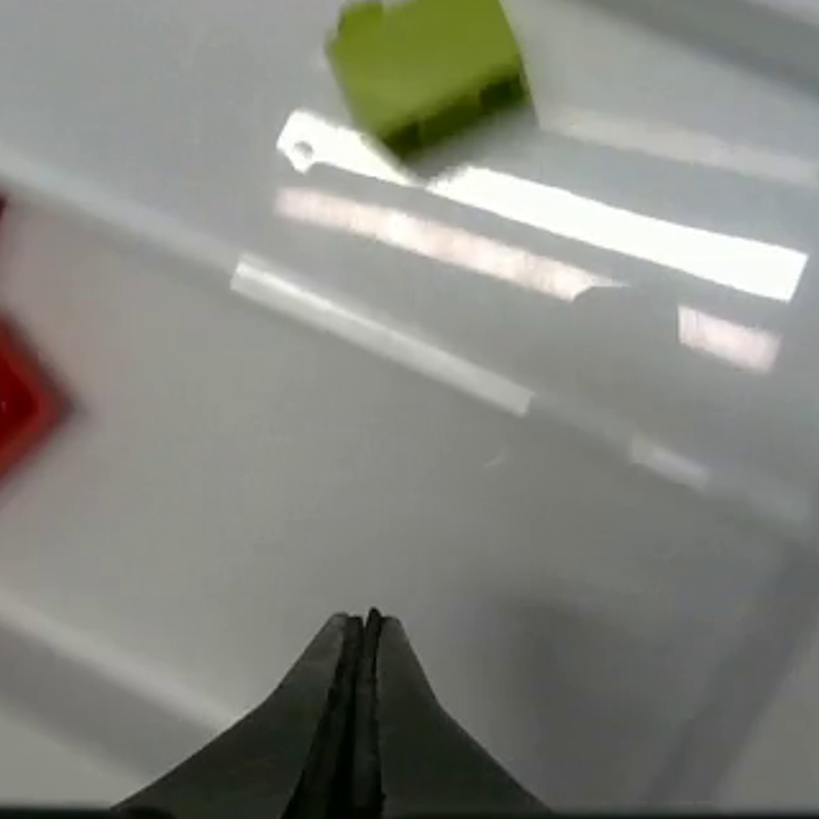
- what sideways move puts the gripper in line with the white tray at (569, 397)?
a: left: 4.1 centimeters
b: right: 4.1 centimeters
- b
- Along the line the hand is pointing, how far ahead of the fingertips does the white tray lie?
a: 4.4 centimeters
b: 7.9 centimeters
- b
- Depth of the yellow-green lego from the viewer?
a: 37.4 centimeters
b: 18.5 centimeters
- b
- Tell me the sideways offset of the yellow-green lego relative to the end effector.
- Right: 0.9 centimeters
